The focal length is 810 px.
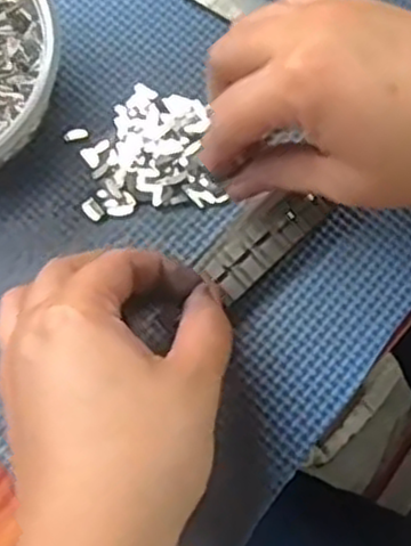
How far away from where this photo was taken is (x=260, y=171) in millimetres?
311

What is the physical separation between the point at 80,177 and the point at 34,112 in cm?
3.4

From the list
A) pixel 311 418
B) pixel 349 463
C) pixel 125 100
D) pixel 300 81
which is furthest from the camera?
pixel 349 463

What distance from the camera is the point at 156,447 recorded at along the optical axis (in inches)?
10.22

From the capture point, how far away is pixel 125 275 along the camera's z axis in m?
0.30

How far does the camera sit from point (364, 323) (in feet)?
1.12

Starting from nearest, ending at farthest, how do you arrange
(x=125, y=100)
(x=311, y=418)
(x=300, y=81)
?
(x=300, y=81) → (x=311, y=418) → (x=125, y=100)

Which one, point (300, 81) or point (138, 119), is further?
point (138, 119)

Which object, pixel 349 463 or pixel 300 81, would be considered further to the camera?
pixel 349 463

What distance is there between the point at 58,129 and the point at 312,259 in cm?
13.0

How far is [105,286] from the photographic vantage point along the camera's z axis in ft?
0.94

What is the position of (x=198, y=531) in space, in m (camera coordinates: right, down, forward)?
(-0.002, 0.099, 0.322)

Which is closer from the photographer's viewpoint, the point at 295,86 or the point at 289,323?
the point at 295,86

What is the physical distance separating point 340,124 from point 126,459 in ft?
0.41

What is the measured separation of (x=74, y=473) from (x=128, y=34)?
217 millimetres

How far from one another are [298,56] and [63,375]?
0.13 metres

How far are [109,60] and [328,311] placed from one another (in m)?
0.16

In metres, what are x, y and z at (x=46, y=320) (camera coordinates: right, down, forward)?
(-0.050, 0.015, 0.271)

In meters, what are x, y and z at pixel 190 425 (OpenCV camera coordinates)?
(-0.004, 0.050, 0.273)

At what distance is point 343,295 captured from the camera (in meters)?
0.34

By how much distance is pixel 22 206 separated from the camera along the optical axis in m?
0.37

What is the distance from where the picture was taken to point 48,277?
1.044ft

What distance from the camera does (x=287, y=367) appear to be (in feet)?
1.10
